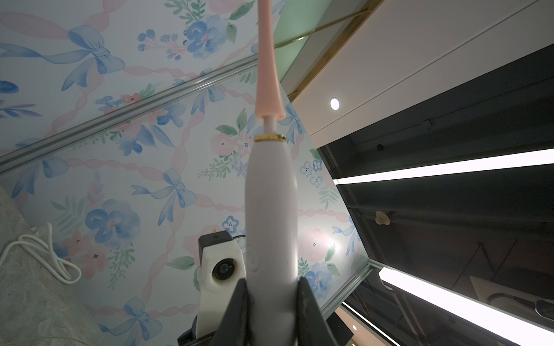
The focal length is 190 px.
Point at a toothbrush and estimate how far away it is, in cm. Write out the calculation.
Location: (270, 193)
Opposite edges: (246, 173), (294, 172)
Size in the image = √((294 - 246)² + (173 - 172)²) = 48 px
Real size ≈ 1.9 cm
Depth = focal length · real size / size in the image = 190 · 1.9 / 48 = 7.5 cm
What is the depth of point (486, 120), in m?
1.780
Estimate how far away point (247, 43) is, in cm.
69.0
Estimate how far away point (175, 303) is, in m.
0.657
